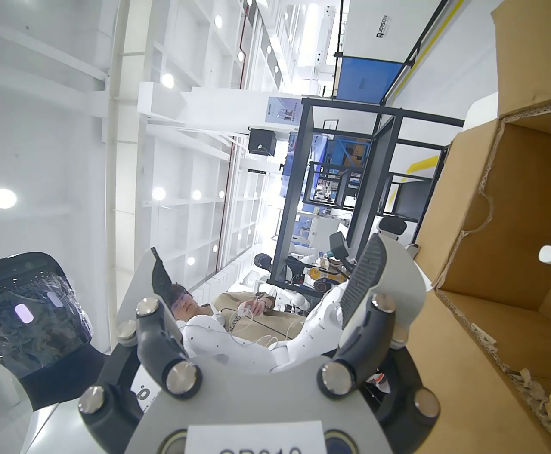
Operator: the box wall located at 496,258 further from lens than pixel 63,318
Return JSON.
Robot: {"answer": false}
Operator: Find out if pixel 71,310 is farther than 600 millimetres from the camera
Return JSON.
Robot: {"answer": false}
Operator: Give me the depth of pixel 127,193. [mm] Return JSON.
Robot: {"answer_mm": 3027}
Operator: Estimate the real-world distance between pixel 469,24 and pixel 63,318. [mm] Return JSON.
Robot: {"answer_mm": 3006}
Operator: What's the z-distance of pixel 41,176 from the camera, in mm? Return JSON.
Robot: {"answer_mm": 2487}
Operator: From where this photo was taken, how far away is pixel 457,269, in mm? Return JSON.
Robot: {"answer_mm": 263}
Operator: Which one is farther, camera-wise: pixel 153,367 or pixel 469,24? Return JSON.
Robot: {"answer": "pixel 469,24"}
